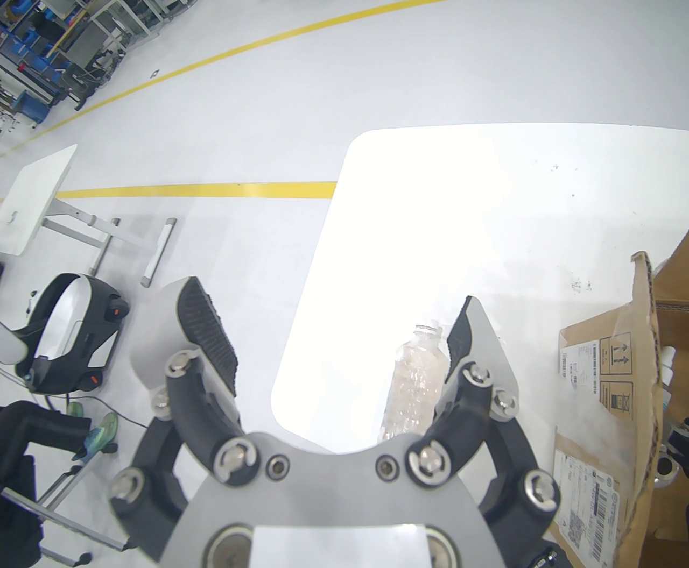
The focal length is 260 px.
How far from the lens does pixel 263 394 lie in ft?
3.527

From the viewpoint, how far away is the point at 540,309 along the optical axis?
32.0cm

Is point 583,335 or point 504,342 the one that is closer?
point 583,335

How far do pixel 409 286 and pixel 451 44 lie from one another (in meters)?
1.702

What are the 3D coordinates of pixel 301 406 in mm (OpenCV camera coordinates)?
(-53, 186, 399)

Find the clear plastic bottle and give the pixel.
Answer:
(412, 388)

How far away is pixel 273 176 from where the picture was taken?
1411 mm

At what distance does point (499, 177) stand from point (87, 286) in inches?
76.28

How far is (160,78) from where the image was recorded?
2423mm

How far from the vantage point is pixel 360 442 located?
1.170 feet

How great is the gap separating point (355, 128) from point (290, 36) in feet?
4.237

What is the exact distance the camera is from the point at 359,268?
1.391 feet

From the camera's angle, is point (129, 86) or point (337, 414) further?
point (129, 86)

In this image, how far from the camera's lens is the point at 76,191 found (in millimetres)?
2320

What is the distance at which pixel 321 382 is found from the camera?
0.398 meters

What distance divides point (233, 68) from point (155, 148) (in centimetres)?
89.9

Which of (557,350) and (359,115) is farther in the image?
(359,115)

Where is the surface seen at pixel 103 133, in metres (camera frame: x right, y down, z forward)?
(-2.444, -1.611, 2.508)

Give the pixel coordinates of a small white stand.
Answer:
(37, 199)
